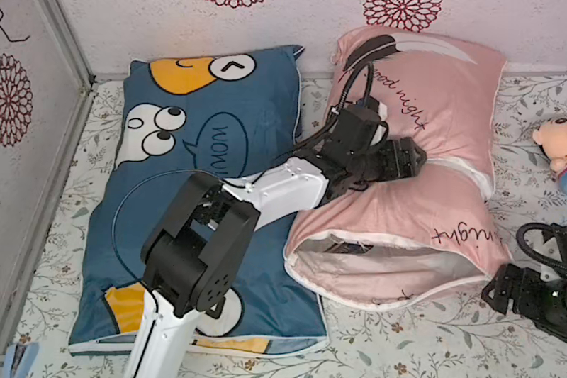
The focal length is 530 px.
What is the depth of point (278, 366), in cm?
83.3
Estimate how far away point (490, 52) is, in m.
1.195
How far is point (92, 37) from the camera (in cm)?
118.4
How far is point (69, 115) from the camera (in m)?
1.230
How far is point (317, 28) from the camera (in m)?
1.195
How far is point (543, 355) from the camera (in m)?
0.844
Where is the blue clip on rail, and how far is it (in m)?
(20, 358), 0.821 m
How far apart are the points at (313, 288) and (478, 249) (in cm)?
27.9
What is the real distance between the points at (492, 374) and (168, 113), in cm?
74.7
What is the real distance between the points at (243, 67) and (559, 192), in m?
0.685
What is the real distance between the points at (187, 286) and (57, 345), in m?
0.453
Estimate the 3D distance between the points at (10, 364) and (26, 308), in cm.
10.3
